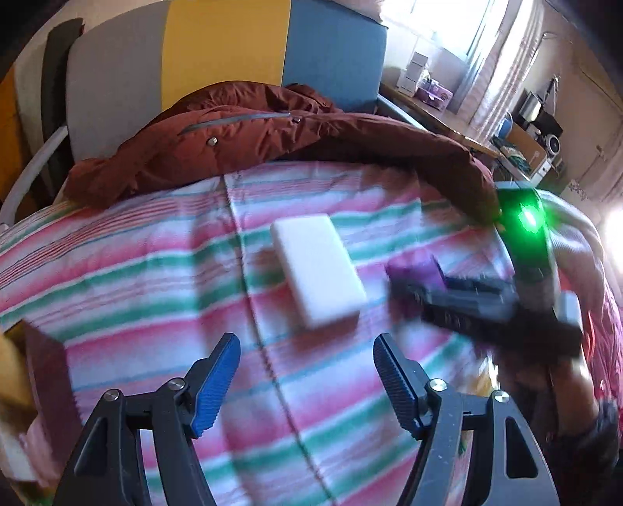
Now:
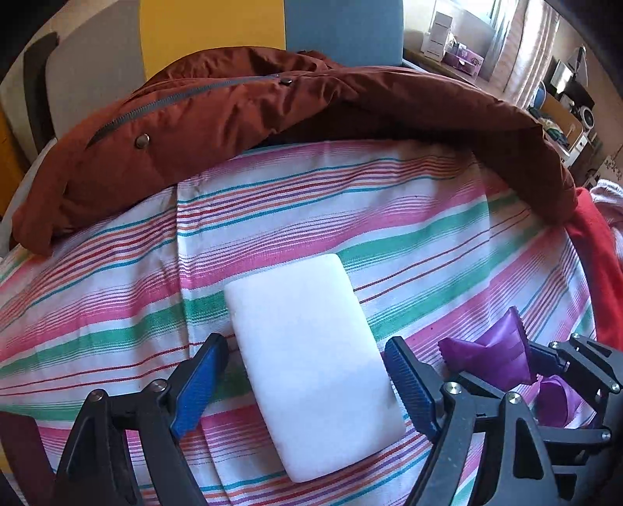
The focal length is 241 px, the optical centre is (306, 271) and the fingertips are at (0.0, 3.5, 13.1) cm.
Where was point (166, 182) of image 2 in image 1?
[218, 172]
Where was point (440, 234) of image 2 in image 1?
[385, 218]
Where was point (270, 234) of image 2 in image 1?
[287, 208]
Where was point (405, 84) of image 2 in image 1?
[370, 128]
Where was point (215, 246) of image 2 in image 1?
[255, 211]
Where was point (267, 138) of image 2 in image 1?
[282, 155]
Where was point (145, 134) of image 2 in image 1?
[214, 137]
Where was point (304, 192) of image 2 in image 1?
[305, 188]
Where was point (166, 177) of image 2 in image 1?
[220, 168]
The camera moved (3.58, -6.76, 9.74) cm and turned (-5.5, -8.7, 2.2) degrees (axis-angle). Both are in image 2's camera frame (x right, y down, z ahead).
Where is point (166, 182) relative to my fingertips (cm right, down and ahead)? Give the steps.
In image 1: (218, 172)
Lens distortion: too large to triangulate
Depth by eye ≈ 14.6 cm
Right of the camera ≈ -10.3 cm
Down from the camera ≈ -6.6 cm
Offset = (right, down, depth) − fingertips = (-10.3, -6.6, 14.6) − (0.0, 3.5, 13.1) = (-10.3, -10.1, 1.5) cm
Is that point where the fingertips would close? no
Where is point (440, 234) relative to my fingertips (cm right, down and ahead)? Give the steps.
In image 1: (385, 218)
Lens distortion: large, but it mostly cancels out here
Without the rotation = (385, 218) rotated by (5.5, 8.7, -2.2) degrees = (428, 185)
Disparity in y = 185 − 234 = -49 px
Pixels from centre = 185 − 271 = -86 px
Depth = (focal length × move down − pixels from centre × move ahead) ÷ disparity = (241 × (-6.76) − (-86) × 9.74) ÷ (-49) = (-1629.16 − (-837.64)) ÷ (-49) = -791.52 ÷ (-49) = 16.2 cm
Right of the camera ≈ 10.3 cm
Down from the camera ≈ -2.9 cm
Offset = (right, down, depth) − fingertips = (10.3, -2.9, 16.2) − (0.0, 3.5, 13.1) = (10.3, -6.4, 3.1) cm
Is that point where the fingertips would close? no
